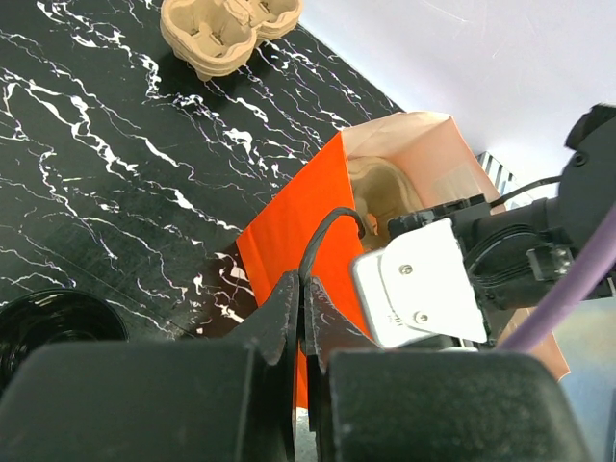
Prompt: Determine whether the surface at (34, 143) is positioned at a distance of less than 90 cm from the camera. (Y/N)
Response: Y

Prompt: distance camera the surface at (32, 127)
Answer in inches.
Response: About 16.0 in from the camera.

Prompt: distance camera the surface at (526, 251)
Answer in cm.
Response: Estimated at 18.8 cm.

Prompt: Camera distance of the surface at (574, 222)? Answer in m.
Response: 0.132 m, roughly.

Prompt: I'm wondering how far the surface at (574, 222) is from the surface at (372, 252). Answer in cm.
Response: I get 7.4 cm.

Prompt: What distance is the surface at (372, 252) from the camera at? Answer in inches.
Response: It's about 6.4 in away.

